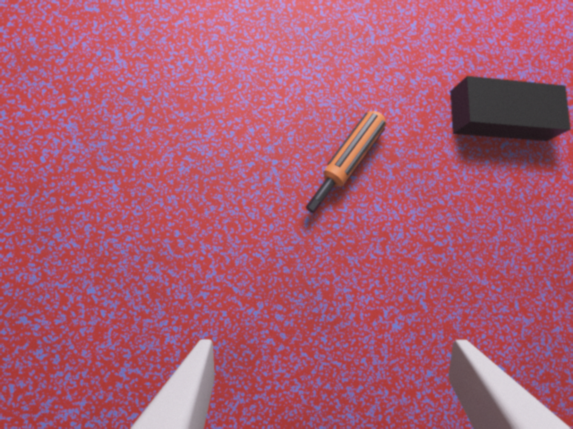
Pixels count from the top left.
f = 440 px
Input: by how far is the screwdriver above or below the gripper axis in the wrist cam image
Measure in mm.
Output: up: 19 mm
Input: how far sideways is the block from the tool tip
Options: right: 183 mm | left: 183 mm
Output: right: 183 mm
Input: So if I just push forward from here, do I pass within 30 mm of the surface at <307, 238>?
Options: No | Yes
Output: No
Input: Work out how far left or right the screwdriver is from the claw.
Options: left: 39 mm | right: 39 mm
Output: right: 39 mm
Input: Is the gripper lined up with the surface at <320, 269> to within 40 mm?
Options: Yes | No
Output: No
